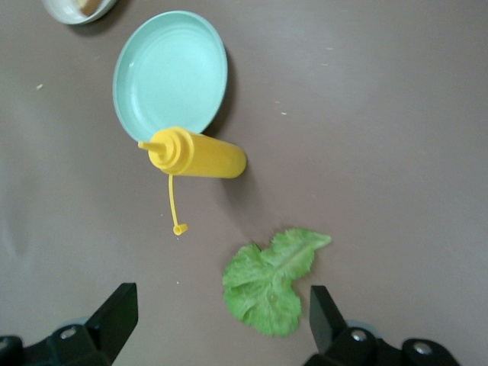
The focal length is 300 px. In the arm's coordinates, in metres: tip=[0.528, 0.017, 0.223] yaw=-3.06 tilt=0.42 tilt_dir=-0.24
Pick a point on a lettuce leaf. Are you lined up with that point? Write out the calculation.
Lettuce leaf: pixel (260, 296)
Going straight down, the gripper lands at: (305, 232)
Error right in the picture ≈ -0.060 m
Error up in the picture ≈ -0.087 m
Picture right, in the arm's axes = (cos(yaw), sin(yaw)) = (cos(-3.06), sin(-3.06)) = (-0.997, -0.082)
Picture up, in the arm's axes = (-sin(yaw), cos(yaw)) = (0.082, -0.997)
Move = error right × picture right + error up × picture up = -0.060 × (-0.997, -0.082) + (-0.087) × (0.082, -0.997) = (0.053, 0.092) m
Target = tip + move = (0.528, 0.017) + (0.053, 0.092) = (0.581, 0.109) m
Length of the move = √(0.053² + 0.092²) = 0.106 m
Lined up (within 0.02 m)? 0.106 ≥ 0.02, so no
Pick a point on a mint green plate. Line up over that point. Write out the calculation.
Mint green plate: pixel (170, 75)
Going straight down, the gripper lands at: (305, 232)
Error right in the picture ≈ -0.201 m
Error up in the picture ≈ 0.230 m
Picture right, in the arm's axes = (cos(yaw), sin(yaw)) = (cos(-3.06), sin(-3.06)) = (-0.997, -0.082)
Picture up, in the arm's axes = (-sin(yaw), cos(yaw)) = (0.082, -0.997)
Move = error right × picture right + error up × picture up = -0.201 × (-0.997, -0.082) + 0.230 × (0.082, -0.997) = (0.219, -0.213) m
Target = tip + move = (0.528, 0.017) + (0.219, -0.213) = (0.747, -0.196) m
Length of the move = √(0.219² + (-0.213)²) = 0.305 m
Lined up to begin with (within 0.02 m)? 0.305 ≥ 0.02, so no
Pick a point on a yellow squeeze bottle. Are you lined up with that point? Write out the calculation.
Yellow squeeze bottle: pixel (180, 152)
Going straight down, the gripper lands at: (305, 232)
Error right in the picture ≈ -0.085 m
Error up in the picture ≈ 0.091 m
Picture right, in the arm's axes = (cos(yaw), sin(yaw)) = (cos(-3.06), sin(-3.06)) = (-0.997, -0.082)
Picture up, in the arm's axes = (-sin(yaw), cos(yaw)) = (0.082, -0.997)
Move = error right × picture right + error up × picture up = -0.085 × (-0.997, -0.082) + 0.091 × (0.082, -0.997) = (0.092, -0.084) m
Target = tip + move = (0.528, 0.017) + (0.092, -0.084) = (0.620, -0.067) m
Length of the move = √(0.092² + (-0.084)²) = 0.125 m
Lined up (within 0.02 m)? 0.125 ≥ 0.02, so no
